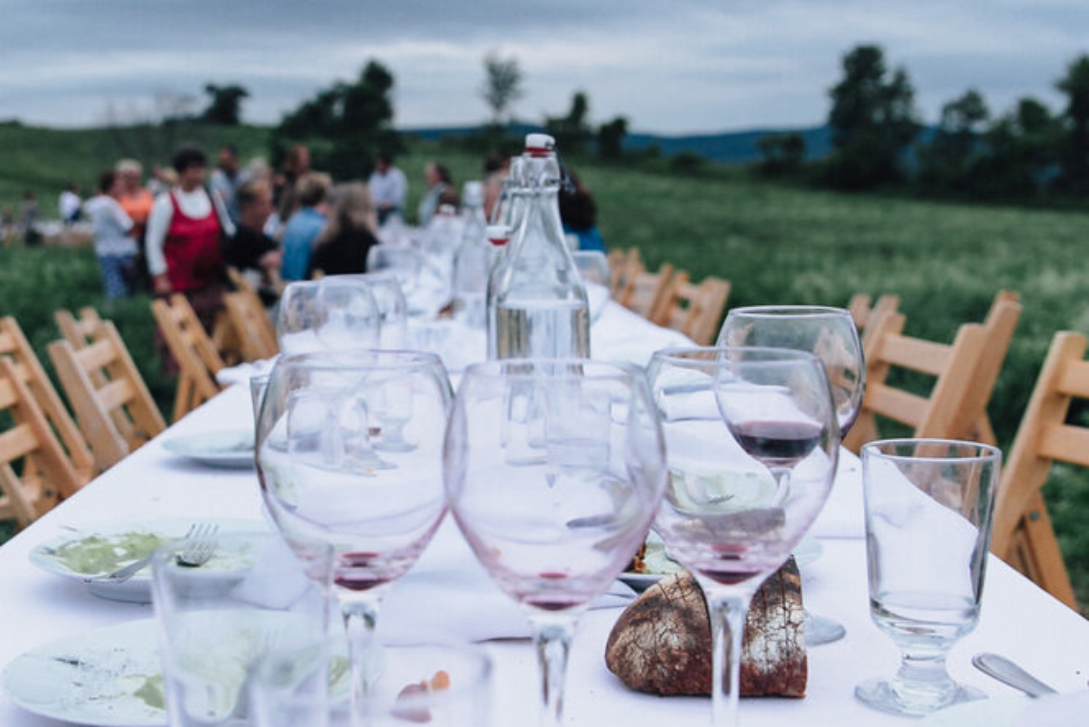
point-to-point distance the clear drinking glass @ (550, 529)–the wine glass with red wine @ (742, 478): 0.13 meters.
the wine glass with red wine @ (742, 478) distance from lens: 0.76 meters.
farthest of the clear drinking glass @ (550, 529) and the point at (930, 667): The point at (930, 667).
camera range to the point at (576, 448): 0.71 meters.
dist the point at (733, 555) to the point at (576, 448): 0.11 meters.
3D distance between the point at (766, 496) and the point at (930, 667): 0.27 meters.
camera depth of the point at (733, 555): 0.76 meters.
